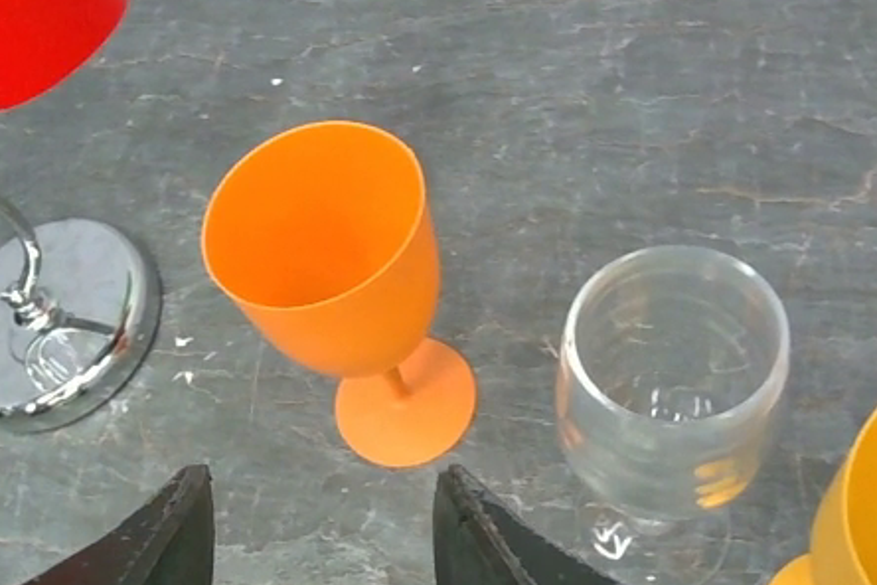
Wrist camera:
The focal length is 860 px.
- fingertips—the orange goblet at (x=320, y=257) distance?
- about 9.0 in
